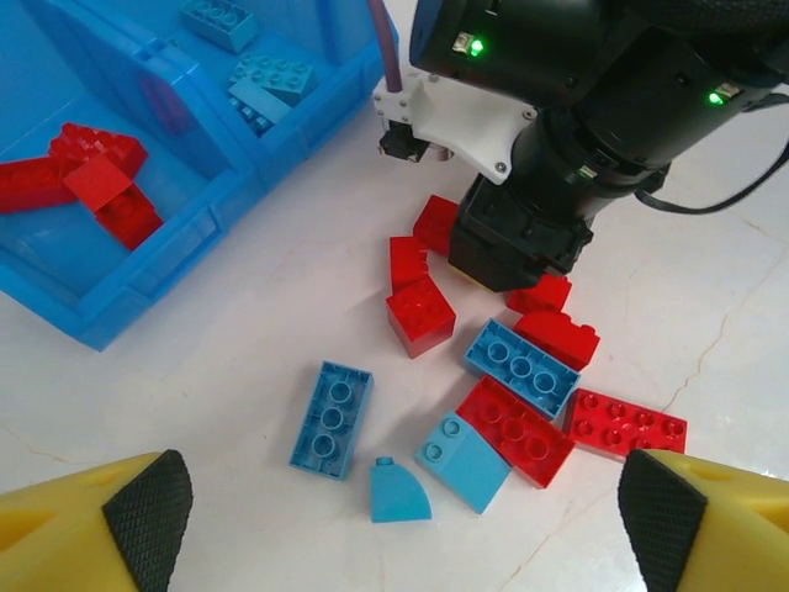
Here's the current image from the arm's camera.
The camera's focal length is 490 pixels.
Input: Which side, right or left, should the arm veer to deliberately nudge the dozen loose legos at (517,369)?
Output: right
Input: If the centre marker had to be moved to sit on the blue bin at (74,308), should the marker go left or right?
Output: left
